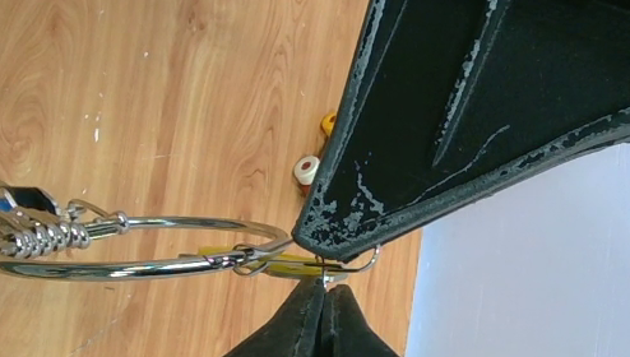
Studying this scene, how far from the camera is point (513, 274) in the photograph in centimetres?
68.8

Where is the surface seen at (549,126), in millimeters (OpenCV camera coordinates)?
(48, -11, 111)

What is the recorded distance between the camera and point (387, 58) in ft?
0.404

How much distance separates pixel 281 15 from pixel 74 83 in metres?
0.213

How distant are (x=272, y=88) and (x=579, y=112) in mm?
416

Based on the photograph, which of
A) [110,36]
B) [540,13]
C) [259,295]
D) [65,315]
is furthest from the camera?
[259,295]

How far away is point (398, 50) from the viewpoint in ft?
0.401

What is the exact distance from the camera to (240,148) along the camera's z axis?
48.0cm

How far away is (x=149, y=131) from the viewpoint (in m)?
0.408

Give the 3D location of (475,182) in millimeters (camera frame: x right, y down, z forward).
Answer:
(35, 1, 116)

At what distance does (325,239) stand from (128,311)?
311mm

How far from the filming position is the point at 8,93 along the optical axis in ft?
1.090

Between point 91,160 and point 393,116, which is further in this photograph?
point 91,160

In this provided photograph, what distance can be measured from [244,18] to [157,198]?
0.567ft

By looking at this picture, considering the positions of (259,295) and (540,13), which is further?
(259,295)

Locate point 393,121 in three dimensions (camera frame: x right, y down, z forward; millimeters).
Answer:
(18, -13, 123)

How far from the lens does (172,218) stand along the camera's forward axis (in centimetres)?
40.9

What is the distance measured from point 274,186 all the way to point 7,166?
0.233m

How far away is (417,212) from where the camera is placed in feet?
0.397

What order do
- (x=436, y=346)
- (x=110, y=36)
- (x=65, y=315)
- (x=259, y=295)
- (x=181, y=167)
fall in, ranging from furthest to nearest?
(x=436, y=346) → (x=259, y=295) → (x=181, y=167) → (x=110, y=36) → (x=65, y=315)

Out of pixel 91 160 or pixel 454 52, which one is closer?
pixel 454 52

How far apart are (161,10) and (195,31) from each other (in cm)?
3.3

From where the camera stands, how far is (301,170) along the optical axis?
0.531m
